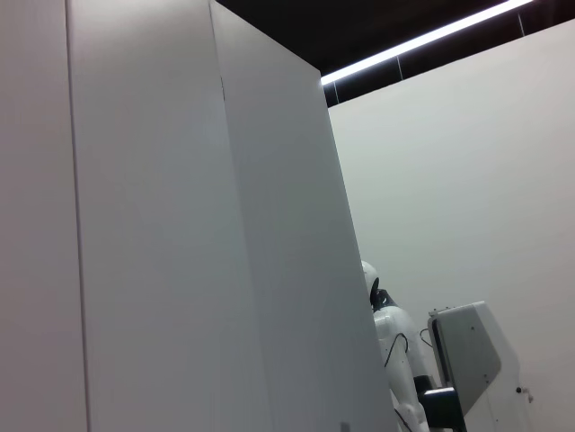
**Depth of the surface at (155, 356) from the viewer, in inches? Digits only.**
25.7

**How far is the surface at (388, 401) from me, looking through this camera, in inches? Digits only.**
46.4

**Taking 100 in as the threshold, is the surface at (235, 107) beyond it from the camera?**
no

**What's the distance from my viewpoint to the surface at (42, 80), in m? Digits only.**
0.625

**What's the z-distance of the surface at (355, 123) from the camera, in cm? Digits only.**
352.0

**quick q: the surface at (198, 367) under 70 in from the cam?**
yes

